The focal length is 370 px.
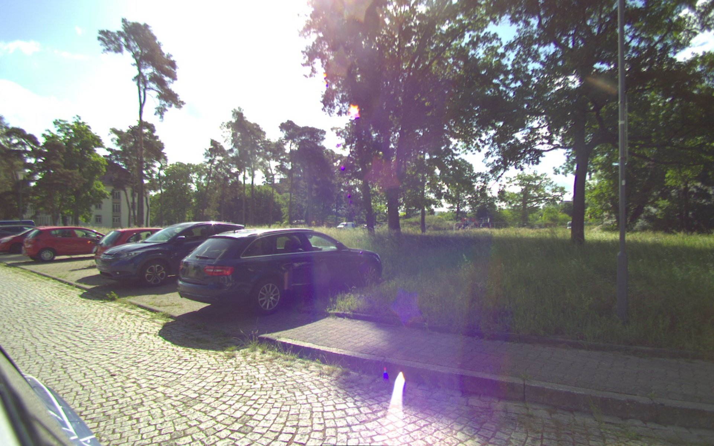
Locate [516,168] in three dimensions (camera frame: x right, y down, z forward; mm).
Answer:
(10276, -3250, 23145)

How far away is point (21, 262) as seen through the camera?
1597 centimetres

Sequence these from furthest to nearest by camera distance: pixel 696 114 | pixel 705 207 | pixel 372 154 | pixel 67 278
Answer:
pixel 705 207, pixel 372 154, pixel 696 114, pixel 67 278

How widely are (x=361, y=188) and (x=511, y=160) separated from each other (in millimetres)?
11232

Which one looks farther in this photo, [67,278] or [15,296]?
[67,278]

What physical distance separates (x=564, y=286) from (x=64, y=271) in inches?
577

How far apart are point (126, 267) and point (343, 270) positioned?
5.32 metres

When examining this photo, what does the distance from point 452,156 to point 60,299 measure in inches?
1088

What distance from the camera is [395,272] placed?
31.3ft

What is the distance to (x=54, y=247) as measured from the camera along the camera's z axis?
16.0m

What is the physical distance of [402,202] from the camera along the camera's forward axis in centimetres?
3747

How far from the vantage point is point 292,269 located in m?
6.65

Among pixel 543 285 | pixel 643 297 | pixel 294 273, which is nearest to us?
pixel 643 297

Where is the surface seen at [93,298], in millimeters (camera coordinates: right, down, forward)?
(-5661, 1633, 8136)

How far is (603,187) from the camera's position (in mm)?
40519

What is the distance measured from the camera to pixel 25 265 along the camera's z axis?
1452 centimetres

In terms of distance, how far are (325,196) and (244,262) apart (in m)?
58.7

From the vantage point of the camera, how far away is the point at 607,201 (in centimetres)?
3970

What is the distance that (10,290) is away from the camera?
863cm

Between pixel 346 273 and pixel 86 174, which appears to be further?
pixel 86 174

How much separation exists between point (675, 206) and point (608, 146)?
1732 centimetres

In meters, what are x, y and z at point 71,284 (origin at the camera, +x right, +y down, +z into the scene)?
(-7.46, 1.63, 9.91)
